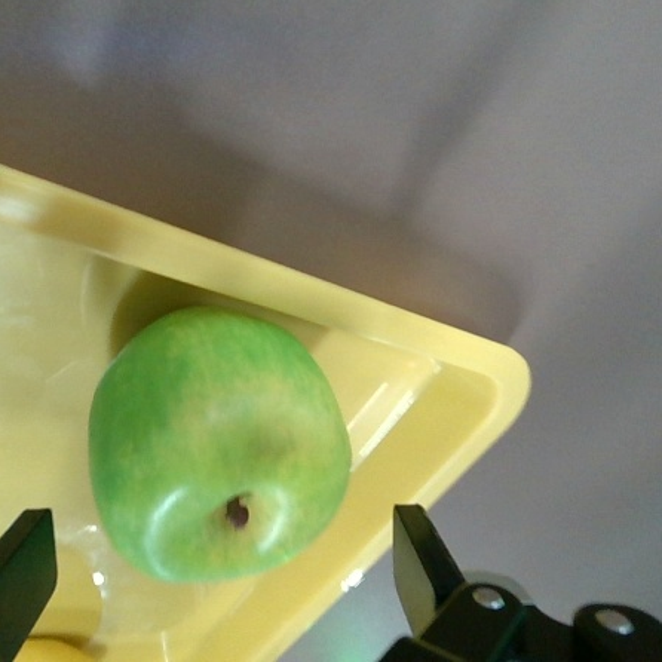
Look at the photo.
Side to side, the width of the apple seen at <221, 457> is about 76 mm.
